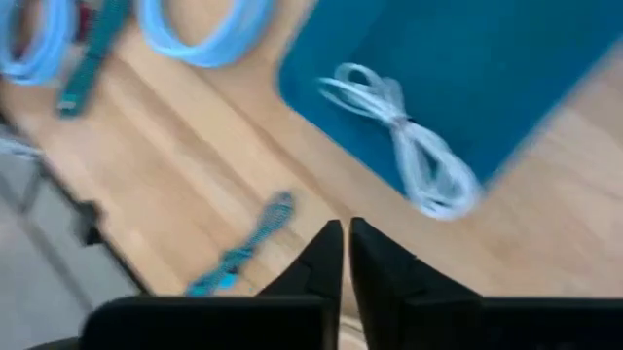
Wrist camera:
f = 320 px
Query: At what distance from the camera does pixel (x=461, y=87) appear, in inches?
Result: 7.9
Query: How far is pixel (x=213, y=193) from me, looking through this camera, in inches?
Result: 11.7
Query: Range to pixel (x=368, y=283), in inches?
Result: 3.1
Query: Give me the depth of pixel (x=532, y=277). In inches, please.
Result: 7.9
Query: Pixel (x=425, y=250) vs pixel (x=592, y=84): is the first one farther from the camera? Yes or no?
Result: Yes
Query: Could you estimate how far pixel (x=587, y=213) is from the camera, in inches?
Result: 7.3
